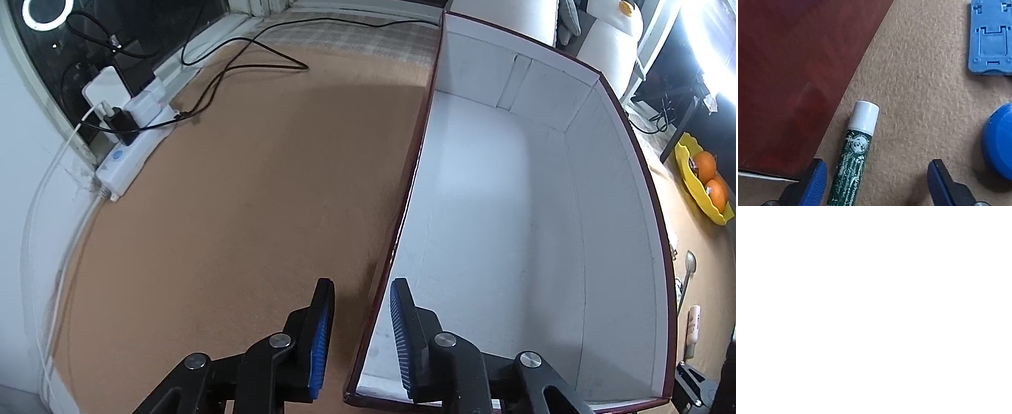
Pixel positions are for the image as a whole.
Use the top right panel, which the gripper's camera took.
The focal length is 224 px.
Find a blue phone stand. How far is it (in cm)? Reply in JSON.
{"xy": [993, 35], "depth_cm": 13.9}
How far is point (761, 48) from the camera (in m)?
0.066
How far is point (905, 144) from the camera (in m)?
0.132
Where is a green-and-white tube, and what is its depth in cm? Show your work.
Location: (852, 162)
Edges: (840, 157), (865, 164)
Size in the image = √((865 − 840)² + (164 − 157)²) = 26 px
True size ≈ 1.4 cm
Depth = focal length × true size / size in the image = 224 × 1.4 / 26 = 12.1 cm
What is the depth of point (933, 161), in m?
0.111
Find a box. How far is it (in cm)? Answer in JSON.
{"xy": [789, 43], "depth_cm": 7.9}
